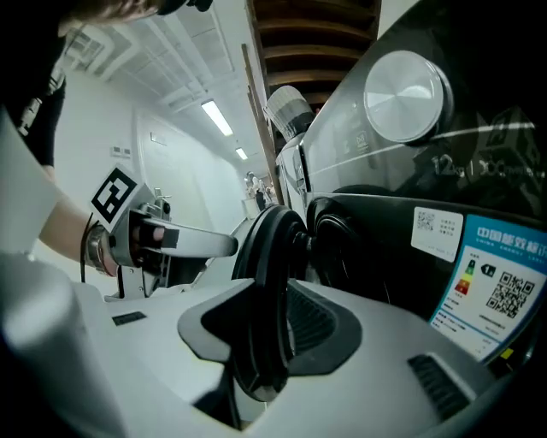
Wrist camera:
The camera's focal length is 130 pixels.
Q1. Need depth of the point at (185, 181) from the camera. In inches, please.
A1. 62.8 in

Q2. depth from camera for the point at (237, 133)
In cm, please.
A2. 302.7 cm

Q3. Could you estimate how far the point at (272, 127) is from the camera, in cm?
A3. 135.5 cm

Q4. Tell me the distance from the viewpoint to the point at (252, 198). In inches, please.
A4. 172.8 in

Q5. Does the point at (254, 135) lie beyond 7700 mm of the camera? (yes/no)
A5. no

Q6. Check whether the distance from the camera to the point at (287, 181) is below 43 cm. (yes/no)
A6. no

